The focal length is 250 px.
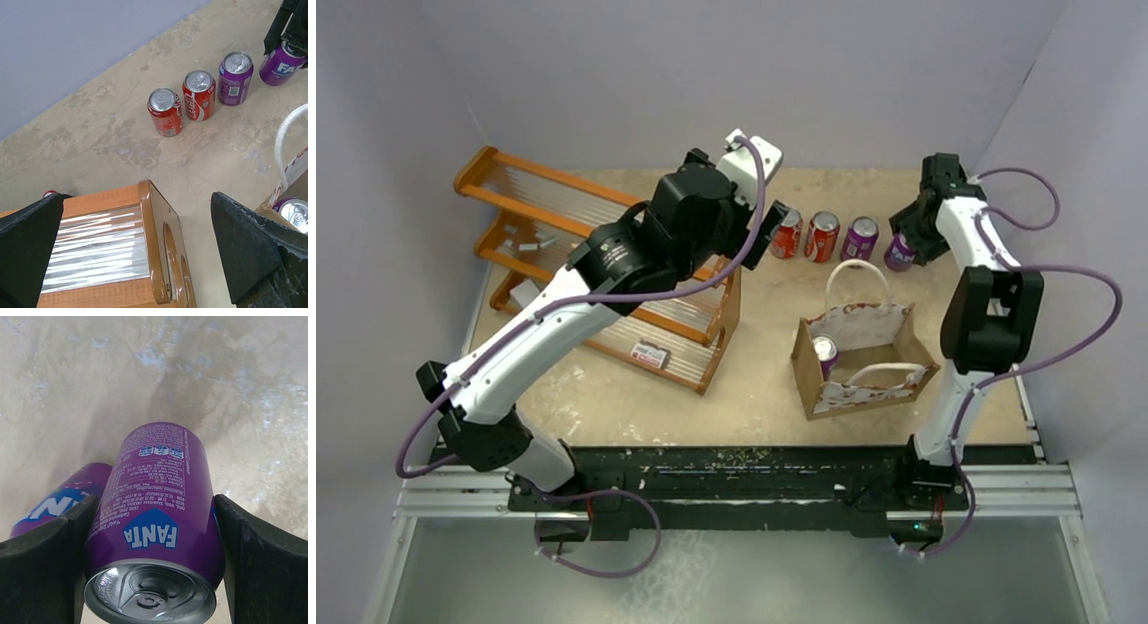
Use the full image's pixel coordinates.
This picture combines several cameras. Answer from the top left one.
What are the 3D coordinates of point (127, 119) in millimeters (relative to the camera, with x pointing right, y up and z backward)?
(-66, 84, -616)

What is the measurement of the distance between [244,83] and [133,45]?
0.335 m

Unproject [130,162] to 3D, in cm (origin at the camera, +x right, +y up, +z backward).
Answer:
(-5.4, -1.9, -57.4)

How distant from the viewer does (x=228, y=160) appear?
53.3cm

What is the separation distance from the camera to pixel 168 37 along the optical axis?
0.684 m

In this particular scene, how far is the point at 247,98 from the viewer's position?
57.4 cm

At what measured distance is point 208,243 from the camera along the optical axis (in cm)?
48.3

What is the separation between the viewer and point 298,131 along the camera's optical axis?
52.6 cm

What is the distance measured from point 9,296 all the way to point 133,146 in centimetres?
49.8

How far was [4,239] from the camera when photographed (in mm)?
92

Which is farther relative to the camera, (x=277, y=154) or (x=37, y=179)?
(x=37, y=179)

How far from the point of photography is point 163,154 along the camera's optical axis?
0.565 meters

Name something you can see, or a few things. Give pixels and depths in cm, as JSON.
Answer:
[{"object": "purple Fanta can", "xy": [278, 64], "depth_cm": 45.7}, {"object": "brown wooden rack", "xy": [102, 199], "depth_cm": 24.6}, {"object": "purple soda can", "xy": [235, 77], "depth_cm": 47.8}, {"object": "silver-topped purple can", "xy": [297, 215], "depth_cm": 36.9}]

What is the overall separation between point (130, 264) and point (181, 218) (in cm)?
29.8

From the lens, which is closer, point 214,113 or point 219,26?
point 214,113

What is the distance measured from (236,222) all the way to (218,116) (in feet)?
1.638

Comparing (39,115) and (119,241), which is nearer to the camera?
(119,241)

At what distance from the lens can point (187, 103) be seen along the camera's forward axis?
1.721 ft
